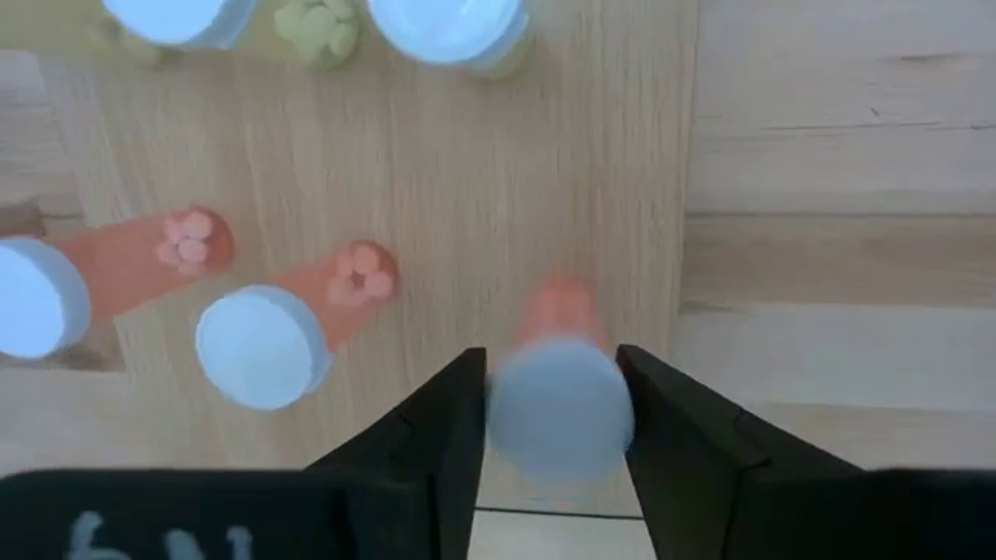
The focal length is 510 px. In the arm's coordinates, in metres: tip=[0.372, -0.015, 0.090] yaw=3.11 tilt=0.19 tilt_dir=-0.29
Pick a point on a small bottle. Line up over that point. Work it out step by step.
Small bottle: at (274, 329)
Spot straight below the gripper: (551, 369)
Gap right in the image: about -0.052 m
Gap up in the image: about 0.012 m
Image right, in the arm's axes = (cos(yaw), sin(yaw)) = (cos(3.11), sin(3.11)) = (-1.000, 0.032)
Image up, in the arm's axes = (-sin(yaw), cos(yaw)) = (-0.032, -1.000)
Move = gap right * image right + gap up * image up = -0.052 * (-1.000, 0.032) + 0.012 * (-0.032, -1.000) = (0.052, -0.014) m
New position = tip + move = (0.372, -0.015) + (0.052, -0.014) = (0.424, -0.029) m
Length of the move = sqrt(0.052^2 + (-0.014)^2) = 0.054 m
Already lined up (within 0.02 m)? 0.054 >= 0.02, so no
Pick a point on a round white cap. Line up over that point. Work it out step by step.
Round white cap: at (557, 395)
Spot straight below the gripper: (551, 369)
Gap right in the image: about 0.003 m
Gap up in the image: about 0.005 m (measured parallel to the ground, though from here the point appears below the landing spot)
Image right, in the arm's axes = (cos(yaw), sin(yaw)) = (cos(3.11), sin(3.11)) = (-1.000, 0.032)
Image up, in the arm's axes = (-sin(yaw), cos(yaw)) = (-0.032, -1.000)
Move = gap right * image right + gap up * image up = 0.003 * (-1.000, 0.032) + 0.005 * (-0.032, -1.000) = (-0.003, -0.005) m
New position = tip + move = (0.372, -0.015) + (-0.003, -0.005) = (0.369, -0.020) m
Length of the move = sqrt((-0.003)^2 + (-0.005)^2) = 0.006 m
Already lined up (within 0.02 m)? 0.006 < 0.02, so yes
